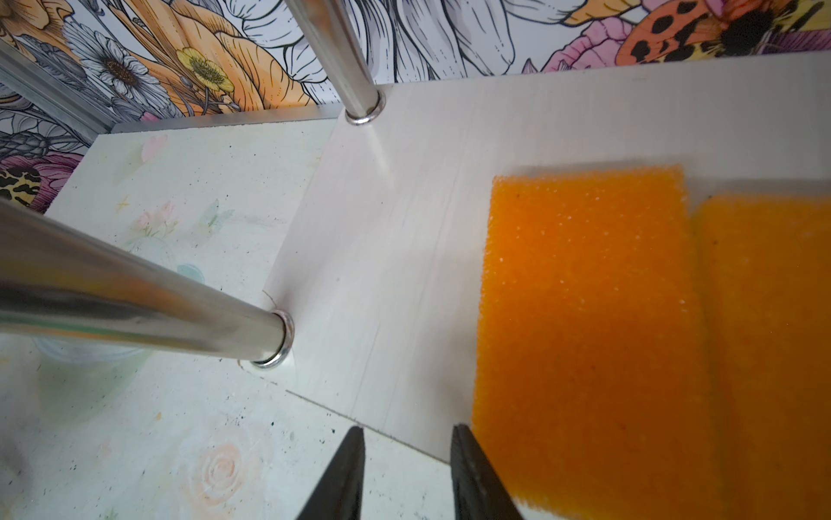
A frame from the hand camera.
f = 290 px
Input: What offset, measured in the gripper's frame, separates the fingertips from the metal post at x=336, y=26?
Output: 1.6 inches to the left, 5.1 inches up, 5.3 inches forward.
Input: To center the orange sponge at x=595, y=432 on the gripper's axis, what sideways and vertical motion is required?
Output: 2.4 inches to the right, 0.0 inches up.
